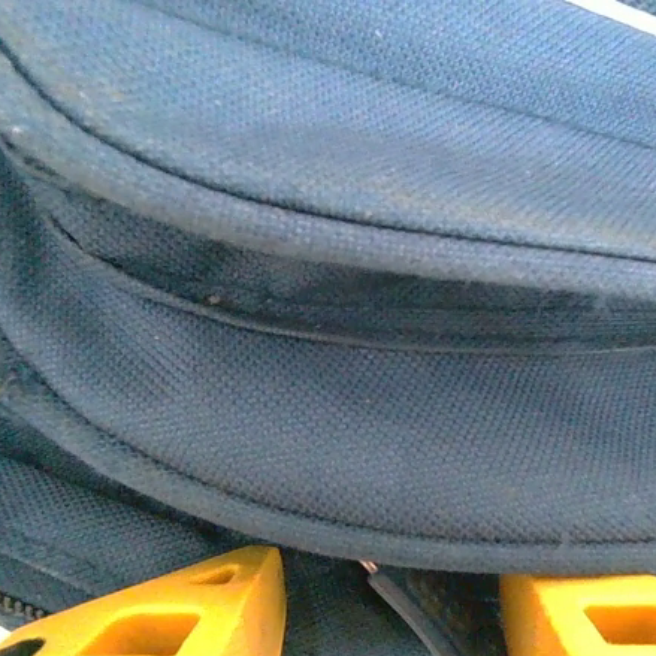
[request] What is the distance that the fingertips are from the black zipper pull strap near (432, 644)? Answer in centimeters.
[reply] My estimate: 1.4 cm.
